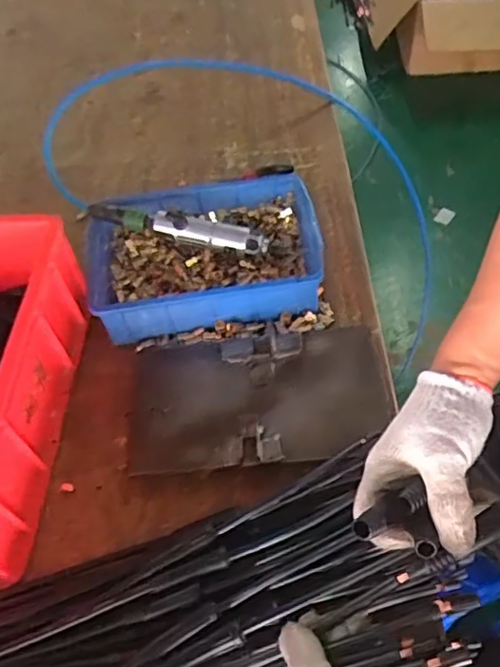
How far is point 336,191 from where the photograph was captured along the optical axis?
92.4 cm

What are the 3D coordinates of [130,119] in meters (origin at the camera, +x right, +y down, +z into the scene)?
(-0.210, -0.381, 1.083)

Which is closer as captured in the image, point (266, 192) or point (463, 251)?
point (266, 192)

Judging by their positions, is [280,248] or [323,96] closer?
[280,248]

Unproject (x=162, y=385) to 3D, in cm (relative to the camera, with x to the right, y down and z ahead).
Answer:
(-10.6, 6.4, 73.0)

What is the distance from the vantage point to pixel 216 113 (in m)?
1.08

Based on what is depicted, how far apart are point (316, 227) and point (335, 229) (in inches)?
4.76

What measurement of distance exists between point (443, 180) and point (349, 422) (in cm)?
157.3

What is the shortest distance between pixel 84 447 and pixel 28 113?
0.75 meters

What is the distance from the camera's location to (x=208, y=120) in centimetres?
107.4

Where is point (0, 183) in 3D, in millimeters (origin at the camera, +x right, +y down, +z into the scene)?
(-433, -260, 1074)

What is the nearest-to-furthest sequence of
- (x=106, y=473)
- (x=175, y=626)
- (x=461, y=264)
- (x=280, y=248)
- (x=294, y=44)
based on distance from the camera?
(x=175, y=626) < (x=106, y=473) < (x=280, y=248) < (x=294, y=44) < (x=461, y=264)

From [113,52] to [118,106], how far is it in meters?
0.33

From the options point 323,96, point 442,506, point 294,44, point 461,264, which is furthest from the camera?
point 461,264

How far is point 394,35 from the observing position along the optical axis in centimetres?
239.1

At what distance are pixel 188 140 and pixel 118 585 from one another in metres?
0.77

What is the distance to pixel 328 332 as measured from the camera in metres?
0.75

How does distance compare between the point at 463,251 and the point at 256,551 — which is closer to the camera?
the point at 256,551

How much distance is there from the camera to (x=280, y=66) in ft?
3.82

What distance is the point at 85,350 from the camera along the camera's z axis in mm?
783

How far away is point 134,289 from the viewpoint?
0.81 m

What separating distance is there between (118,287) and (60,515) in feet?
1.00

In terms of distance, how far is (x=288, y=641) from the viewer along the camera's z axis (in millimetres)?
412
